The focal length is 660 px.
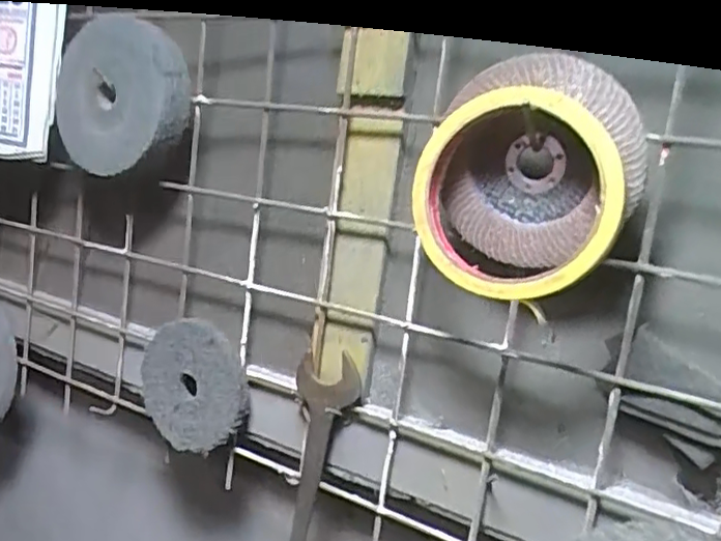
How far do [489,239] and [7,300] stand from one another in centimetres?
40.1

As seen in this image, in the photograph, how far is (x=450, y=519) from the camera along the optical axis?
1.189 ft

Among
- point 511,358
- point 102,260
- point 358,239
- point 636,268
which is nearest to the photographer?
point 636,268

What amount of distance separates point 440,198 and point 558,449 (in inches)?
5.68

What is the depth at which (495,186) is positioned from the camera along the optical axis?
326 millimetres

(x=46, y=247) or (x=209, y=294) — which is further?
(x=46, y=247)

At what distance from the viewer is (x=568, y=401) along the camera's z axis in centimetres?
34.1

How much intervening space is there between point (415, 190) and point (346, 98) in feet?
0.325

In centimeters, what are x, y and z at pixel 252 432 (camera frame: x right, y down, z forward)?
(-6.9, 10.3, 41.5)

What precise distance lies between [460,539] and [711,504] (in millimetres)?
120

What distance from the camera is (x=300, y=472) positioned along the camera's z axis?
0.400 metres

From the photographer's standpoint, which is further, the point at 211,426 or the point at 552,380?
the point at 211,426

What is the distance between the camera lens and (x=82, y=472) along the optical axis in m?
0.558

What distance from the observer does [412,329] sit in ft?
1.179

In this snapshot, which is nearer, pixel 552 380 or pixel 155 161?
pixel 552 380

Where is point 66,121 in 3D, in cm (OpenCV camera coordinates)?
(-19.8, -10.0, 43.3)

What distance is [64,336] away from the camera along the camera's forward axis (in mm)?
496

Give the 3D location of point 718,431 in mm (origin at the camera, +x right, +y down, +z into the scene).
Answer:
(155, 70, 298)

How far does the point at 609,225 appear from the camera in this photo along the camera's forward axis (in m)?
0.271

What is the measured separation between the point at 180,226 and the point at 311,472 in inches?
7.60

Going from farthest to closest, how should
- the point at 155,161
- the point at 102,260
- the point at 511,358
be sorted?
the point at 102,260
the point at 155,161
the point at 511,358

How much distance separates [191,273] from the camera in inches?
17.03

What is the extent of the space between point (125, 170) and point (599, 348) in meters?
0.298
